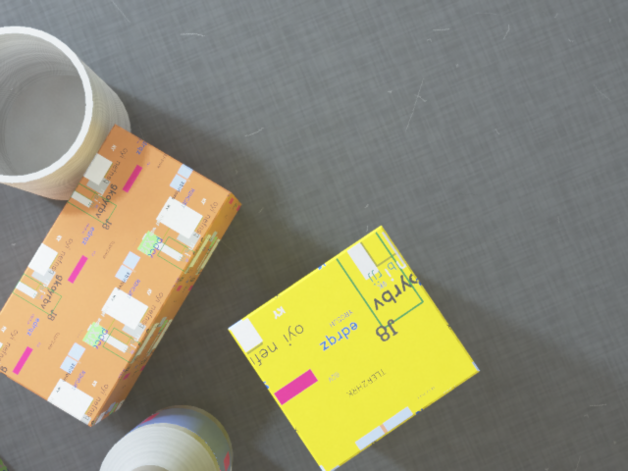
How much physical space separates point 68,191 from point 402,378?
0.233 meters

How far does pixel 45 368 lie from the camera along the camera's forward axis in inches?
19.57

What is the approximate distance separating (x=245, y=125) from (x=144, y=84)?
6.1 cm

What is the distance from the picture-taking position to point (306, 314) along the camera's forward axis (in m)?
0.390

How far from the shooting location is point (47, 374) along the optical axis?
1.630 feet

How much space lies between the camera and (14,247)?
0.575m

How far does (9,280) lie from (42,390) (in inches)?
3.92

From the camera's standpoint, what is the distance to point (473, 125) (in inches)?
22.76

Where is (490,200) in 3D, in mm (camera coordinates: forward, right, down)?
(576, 98, -19)

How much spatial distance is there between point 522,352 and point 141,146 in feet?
0.776

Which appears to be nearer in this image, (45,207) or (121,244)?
(121,244)

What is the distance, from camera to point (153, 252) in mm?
500

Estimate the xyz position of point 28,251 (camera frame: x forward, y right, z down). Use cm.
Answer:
(57.5, -15.8, 0.9)

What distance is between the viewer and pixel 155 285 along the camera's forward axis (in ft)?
1.637

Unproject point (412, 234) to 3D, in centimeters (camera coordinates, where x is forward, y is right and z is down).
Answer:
(57.5, 5.5, -0.1)

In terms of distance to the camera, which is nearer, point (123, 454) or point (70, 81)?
point (123, 454)

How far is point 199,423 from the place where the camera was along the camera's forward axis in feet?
1.727

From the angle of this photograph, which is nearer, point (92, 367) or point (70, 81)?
point (92, 367)

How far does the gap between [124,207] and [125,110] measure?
0.302 ft

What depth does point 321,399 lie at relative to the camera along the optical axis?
1.275 ft

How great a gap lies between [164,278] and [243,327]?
0.391 feet
